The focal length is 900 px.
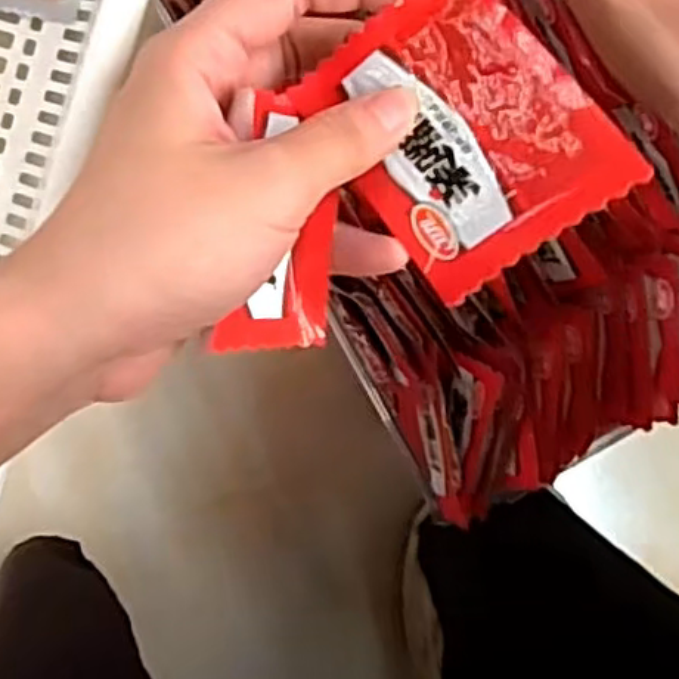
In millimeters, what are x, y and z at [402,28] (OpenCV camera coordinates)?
(17, -81, 231)

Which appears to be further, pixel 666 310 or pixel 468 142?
pixel 666 310

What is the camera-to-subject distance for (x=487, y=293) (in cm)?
40.3

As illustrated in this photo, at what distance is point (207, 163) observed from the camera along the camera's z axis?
19.6cm

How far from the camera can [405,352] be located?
1.287 ft

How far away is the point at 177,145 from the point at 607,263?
256 millimetres

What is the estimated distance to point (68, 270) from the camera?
19.3 cm

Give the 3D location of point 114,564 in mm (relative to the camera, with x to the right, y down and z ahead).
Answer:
(-122, 120, 496)

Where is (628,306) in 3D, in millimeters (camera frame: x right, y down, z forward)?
(121, -17, 414)

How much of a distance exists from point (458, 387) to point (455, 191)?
177 millimetres

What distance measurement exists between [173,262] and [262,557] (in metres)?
0.353

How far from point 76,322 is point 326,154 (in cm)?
7.1

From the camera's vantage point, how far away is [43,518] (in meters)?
0.475

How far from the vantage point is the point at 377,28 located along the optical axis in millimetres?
233

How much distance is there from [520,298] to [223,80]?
0.220 metres

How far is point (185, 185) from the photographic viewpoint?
19.3cm

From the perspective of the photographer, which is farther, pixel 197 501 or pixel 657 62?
pixel 197 501

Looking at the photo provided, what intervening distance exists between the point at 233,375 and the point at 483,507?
154mm

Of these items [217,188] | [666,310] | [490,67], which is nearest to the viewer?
[217,188]

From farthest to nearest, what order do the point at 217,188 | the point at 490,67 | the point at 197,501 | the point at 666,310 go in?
the point at 197,501, the point at 666,310, the point at 490,67, the point at 217,188

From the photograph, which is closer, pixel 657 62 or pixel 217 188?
pixel 217 188

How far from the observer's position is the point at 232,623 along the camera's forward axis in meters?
0.522

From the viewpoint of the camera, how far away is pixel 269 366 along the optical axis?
0.498 metres
